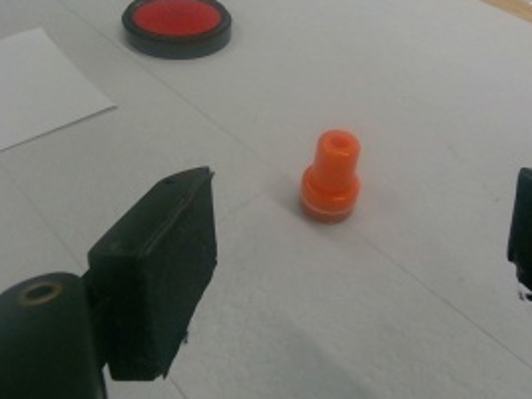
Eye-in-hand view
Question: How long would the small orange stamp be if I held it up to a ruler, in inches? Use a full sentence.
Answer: End to end, the small orange stamp spans about 1.6 inches.

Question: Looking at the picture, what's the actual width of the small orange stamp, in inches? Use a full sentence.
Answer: Measured across, the small orange stamp comes to 0.9 inches.

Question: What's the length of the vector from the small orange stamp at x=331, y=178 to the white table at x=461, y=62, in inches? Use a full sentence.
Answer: Taking depth into account, the small orange stamp and the white table are 7.2 inches apart.

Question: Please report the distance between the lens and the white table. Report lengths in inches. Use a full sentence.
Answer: The z-distance from the camera to the white table is 12.4 inches.

